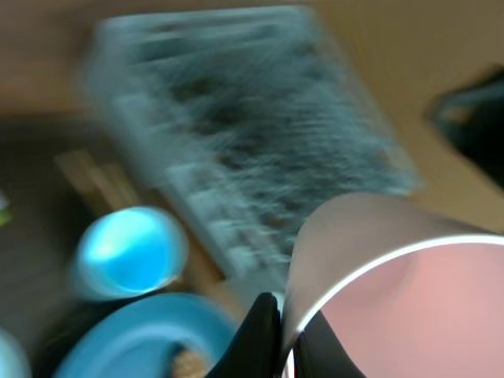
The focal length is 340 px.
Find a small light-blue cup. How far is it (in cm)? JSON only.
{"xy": [132, 247], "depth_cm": 31.1}
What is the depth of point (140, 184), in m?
0.412
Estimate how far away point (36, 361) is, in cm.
28.7
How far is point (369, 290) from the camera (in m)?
0.144
